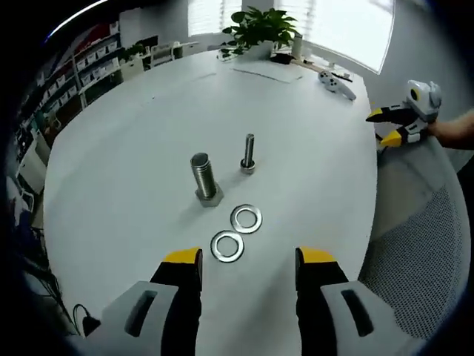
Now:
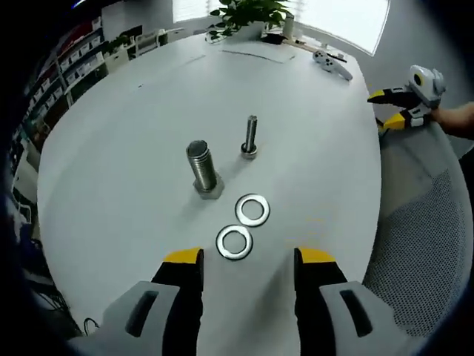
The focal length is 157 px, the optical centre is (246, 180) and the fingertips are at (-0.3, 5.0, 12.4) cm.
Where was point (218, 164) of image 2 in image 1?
[219, 176]
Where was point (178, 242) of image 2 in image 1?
[176, 244]
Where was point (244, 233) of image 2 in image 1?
[236, 238]
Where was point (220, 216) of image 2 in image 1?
[216, 222]
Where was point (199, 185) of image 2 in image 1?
[201, 192]
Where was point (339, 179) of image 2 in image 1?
[333, 195]
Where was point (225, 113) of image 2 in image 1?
[229, 130]
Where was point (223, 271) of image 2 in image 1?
[217, 273]
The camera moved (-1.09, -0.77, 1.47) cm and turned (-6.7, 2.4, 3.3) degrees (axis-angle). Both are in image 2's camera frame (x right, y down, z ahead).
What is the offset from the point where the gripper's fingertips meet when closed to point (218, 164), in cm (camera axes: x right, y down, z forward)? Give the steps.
In image 1: (219, 176)
Lens distortion: small
Corrected for the turn = (219, 176) rotated by (6.7, -2.4, -3.3) degrees = (211, 159)
Shift in x = 211 - 218 = -7 px, too small to triangulate
Depth by eye ≈ 18.8 cm
Right of the camera = (x - centre x) × depth / focal length = (218 - 246) × 18.8 / 157 = -3.4 cm
Down from the camera = (y - centre y) × depth / focal length = (164 - 180) × 18.8 / 157 = -1.9 cm
From the fingertips = (right, down, depth) - fingertips = (-3.4, -1.9, 18.8) - (-0.3, 5.0, 12.4) = (-3.1, -6.9, 6.4) cm
Would the fingertips close on that exact spot? no
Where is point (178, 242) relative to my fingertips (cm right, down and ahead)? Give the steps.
In image 1: (176, 244)
Lens distortion: too large to triangulate
Depth by eye ≈ 14.1 cm
Right of the camera ≈ -6.9 cm
Down from the camera ≈ 6.3 cm
From the fingertips = (right, down, depth) - fingertips = (-6.9, 6.3, 14.1) - (-0.3, 5.0, 12.4) = (-6.6, 1.3, 1.7) cm
Would the fingertips close on that exact spot? no
